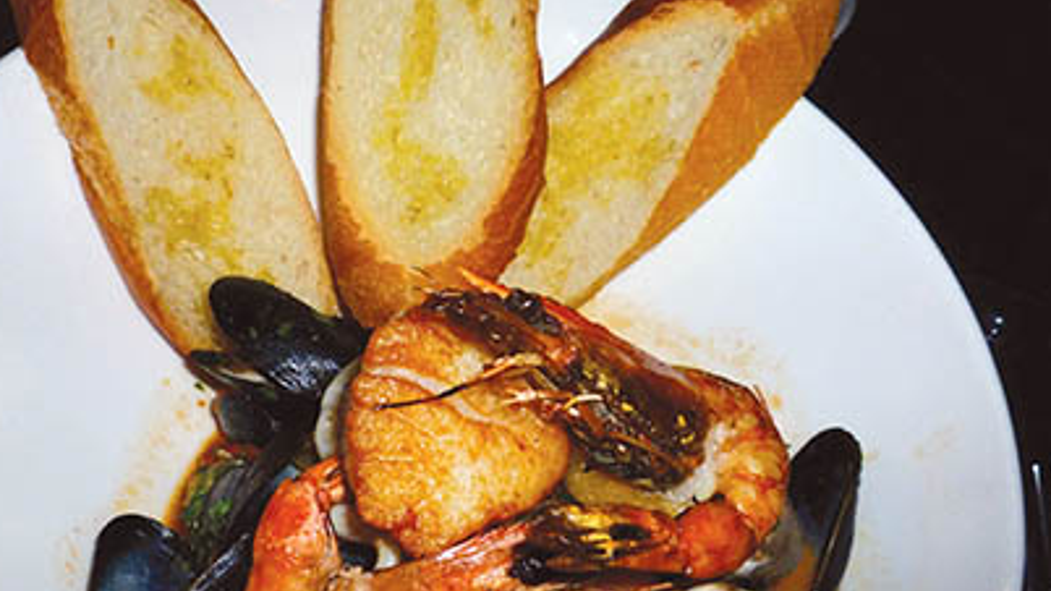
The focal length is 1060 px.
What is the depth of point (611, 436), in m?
0.246
